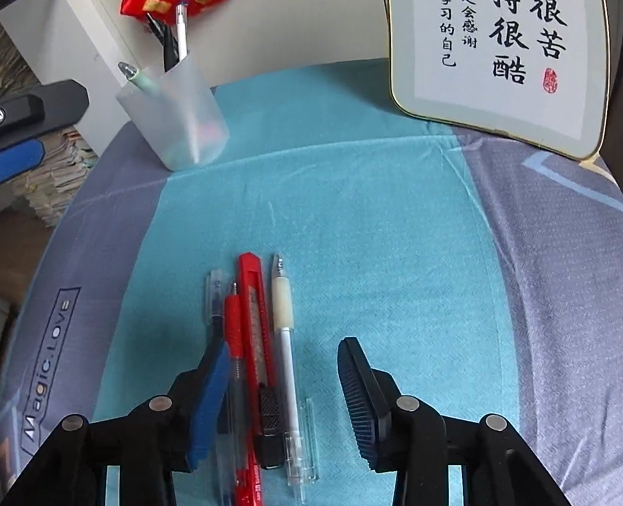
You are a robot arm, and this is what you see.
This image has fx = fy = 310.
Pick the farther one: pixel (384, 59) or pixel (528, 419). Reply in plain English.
Checking pixel (384, 59) against pixel (528, 419), the farther from the camera turns out to be pixel (384, 59).
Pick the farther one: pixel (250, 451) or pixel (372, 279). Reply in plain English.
Checking pixel (250, 451) against pixel (372, 279), the farther from the camera turns out to be pixel (372, 279).
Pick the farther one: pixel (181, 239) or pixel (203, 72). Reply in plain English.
Checking pixel (181, 239) against pixel (203, 72), the farther from the camera turns out to be pixel (203, 72).
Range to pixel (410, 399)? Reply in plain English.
The camera is separated from pixel (410, 399) by 8.0 cm.
